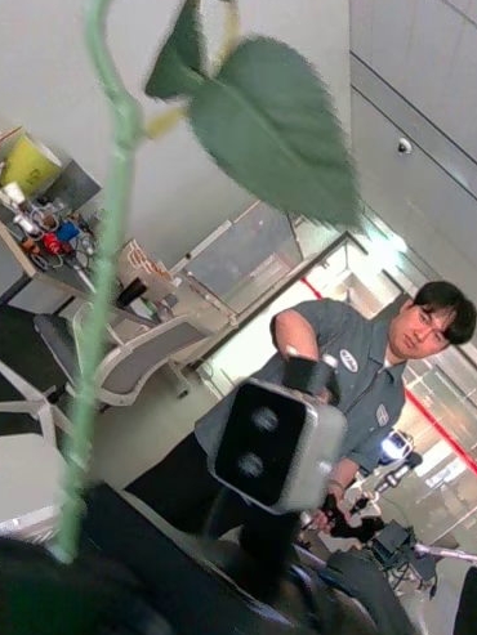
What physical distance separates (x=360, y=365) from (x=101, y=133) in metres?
1.842

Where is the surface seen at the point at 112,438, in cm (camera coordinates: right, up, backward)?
(-78.2, -75.6, -312.2)

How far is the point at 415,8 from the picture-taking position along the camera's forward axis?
262.2 cm

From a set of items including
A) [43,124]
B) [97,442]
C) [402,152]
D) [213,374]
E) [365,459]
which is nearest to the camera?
[365,459]

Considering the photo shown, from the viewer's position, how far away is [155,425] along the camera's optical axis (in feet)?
12.799

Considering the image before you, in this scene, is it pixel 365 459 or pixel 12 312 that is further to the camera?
pixel 12 312

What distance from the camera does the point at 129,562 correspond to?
160 mm

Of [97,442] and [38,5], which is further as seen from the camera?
[97,442]

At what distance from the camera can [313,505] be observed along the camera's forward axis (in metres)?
0.187

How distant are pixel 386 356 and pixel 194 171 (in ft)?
7.300

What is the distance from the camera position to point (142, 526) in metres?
0.165

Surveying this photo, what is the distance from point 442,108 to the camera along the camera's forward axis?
3.034m

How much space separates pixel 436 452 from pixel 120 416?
9.960ft

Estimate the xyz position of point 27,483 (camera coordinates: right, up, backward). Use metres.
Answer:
(-0.346, -0.274, -0.817)

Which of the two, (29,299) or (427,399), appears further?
(427,399)

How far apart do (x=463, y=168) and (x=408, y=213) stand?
1125mm

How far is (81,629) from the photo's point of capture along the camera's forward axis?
5.57 inches

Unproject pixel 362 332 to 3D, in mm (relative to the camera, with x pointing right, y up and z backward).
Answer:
(347, -44, -1414)

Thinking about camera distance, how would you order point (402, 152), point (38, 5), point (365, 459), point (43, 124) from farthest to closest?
point (402, 152) → point (43, 124) → point (38, 5) → point (365, 459)

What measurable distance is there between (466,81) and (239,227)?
74.46 inches

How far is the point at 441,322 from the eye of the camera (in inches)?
51.86

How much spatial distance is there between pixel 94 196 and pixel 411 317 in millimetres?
2027

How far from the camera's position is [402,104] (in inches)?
131.46
